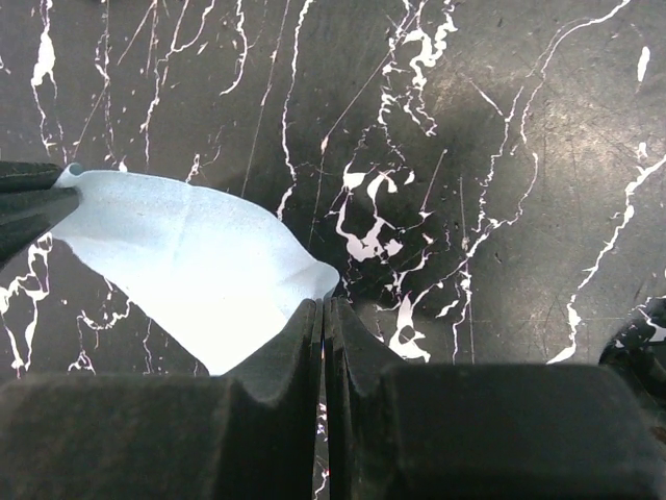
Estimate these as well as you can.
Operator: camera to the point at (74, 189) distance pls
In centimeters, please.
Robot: 13.3 centimeters
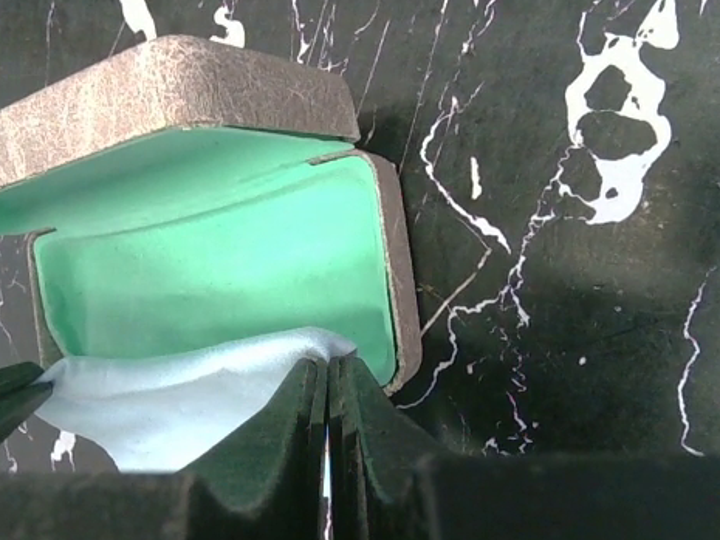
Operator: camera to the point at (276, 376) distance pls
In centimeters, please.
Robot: 16.4 centimeters
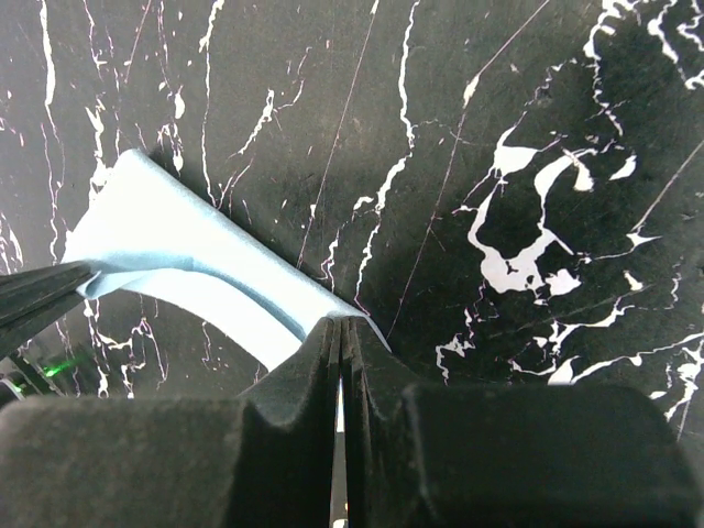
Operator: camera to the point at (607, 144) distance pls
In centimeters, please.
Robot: 9.4 centimeters
